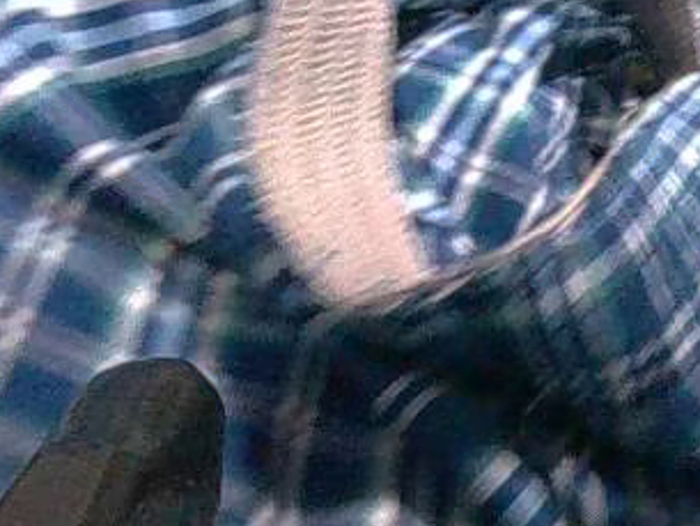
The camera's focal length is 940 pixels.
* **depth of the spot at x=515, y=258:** 4.3 inches.
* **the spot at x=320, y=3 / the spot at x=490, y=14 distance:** 1.9 inches.
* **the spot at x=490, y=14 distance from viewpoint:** 6.8 inches.
